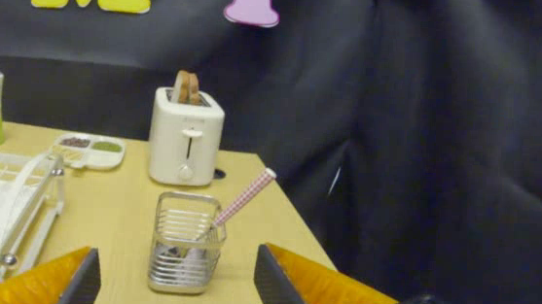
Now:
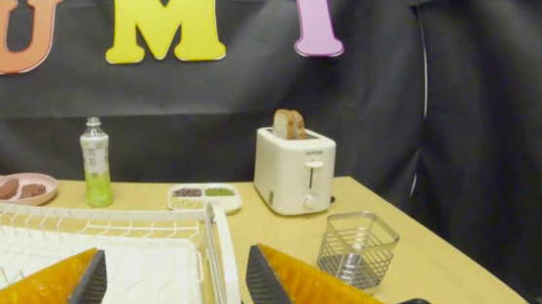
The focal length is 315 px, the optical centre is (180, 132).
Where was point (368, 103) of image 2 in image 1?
[296, 82]
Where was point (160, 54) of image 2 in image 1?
[83, 2]
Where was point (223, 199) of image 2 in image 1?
[101, 154]
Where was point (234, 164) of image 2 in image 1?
[136, 121]
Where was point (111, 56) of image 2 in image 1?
[36, 0]
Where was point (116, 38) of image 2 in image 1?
out of view
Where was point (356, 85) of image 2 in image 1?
[288, 63]
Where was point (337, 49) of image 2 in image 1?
[271, 20]
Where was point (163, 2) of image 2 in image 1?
out of view
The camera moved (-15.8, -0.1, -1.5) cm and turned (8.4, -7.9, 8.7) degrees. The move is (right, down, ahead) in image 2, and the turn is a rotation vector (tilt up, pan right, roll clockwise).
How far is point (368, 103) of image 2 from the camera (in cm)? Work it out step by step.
In image 1: (296, 82)
Lens distortion: too large to triangulate
Depth ≈ 90.4 cm
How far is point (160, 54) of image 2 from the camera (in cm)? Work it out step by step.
In image 1: (83, 2)
Lens distortion: too large to triangulate
Depth ≈ 87.6 cm
